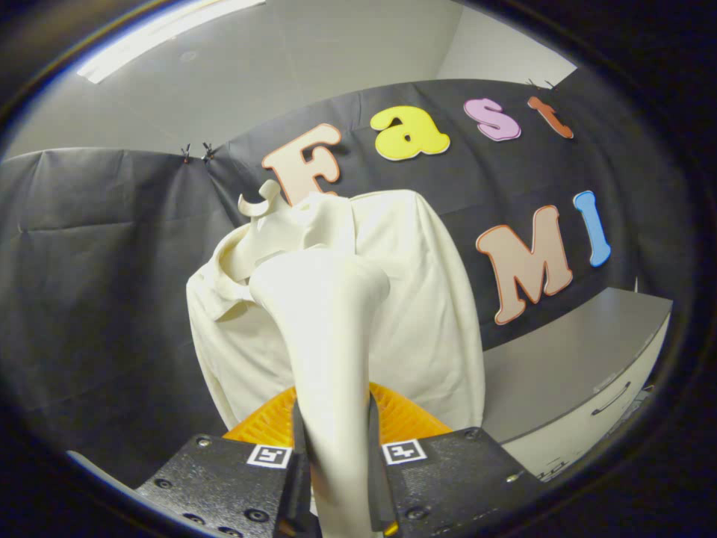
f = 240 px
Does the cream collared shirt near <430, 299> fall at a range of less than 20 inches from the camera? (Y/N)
Y
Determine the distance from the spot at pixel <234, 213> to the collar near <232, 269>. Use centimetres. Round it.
It comes to 53 centimetres.
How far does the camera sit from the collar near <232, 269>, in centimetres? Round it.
Depth: 31 centimetres.
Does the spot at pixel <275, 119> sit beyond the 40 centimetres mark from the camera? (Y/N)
Y
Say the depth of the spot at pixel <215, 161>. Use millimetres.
Looks like 731 millimetres.
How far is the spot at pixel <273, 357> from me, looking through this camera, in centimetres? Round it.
It's 29 centimetres away.
